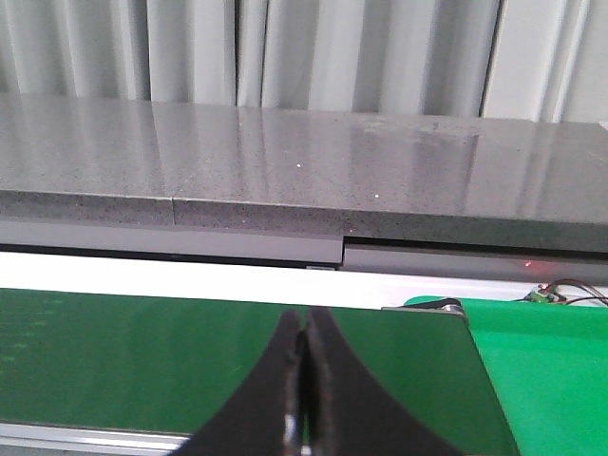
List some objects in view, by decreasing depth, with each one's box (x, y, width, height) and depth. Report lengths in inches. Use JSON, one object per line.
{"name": "white curtain", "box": [0, 0, 608, 122], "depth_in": 42.6}
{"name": "dark green board", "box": [461, 299, 147, 157], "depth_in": 18.6}
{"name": "dark green board", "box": [0, 289, 517, 166], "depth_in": 14.3}

